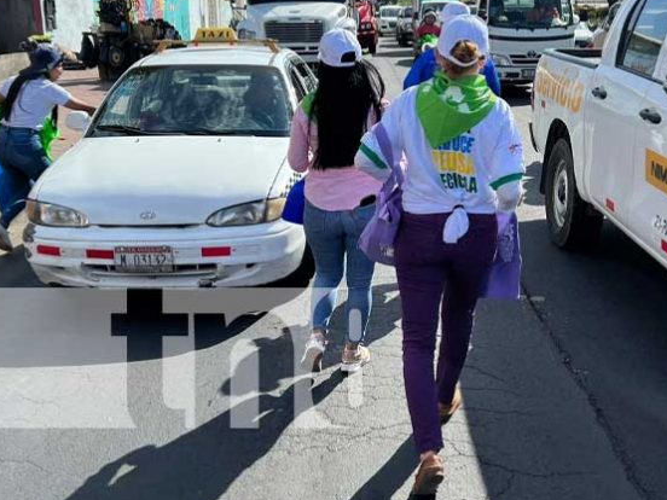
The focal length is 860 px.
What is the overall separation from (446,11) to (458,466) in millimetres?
2838

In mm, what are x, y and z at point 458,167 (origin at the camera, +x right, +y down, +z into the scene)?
(476, -315, 3272)

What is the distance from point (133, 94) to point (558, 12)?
43.5ft

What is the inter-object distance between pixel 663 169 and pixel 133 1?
20474 mm

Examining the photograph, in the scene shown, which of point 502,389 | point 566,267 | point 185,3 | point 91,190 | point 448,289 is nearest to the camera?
point 448,289

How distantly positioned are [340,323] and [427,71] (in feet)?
6.11

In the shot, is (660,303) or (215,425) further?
(660,303)

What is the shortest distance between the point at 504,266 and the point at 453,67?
85 cm

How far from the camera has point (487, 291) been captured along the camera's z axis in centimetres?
356

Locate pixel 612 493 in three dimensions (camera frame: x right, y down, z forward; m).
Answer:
(1.12, 0.98, 3.46)

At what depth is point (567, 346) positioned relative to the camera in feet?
16.2

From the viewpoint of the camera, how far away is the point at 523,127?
1319cm

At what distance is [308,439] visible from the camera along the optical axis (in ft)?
13.1

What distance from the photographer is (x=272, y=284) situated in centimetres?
585

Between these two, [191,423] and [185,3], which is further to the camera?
[185,3]

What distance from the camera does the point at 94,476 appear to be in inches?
145

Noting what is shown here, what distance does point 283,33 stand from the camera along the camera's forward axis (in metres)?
18.0

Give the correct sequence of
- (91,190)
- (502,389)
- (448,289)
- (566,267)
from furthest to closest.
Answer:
(566,267), (91,190), (502,389), (448,289)

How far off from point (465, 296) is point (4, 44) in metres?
19.5

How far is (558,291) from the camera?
5856 millimetres

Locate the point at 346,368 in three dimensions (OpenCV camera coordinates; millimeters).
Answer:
(69, 641, 4665)

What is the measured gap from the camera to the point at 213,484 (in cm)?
360

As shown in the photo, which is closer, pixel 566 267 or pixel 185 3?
pixel 566 267
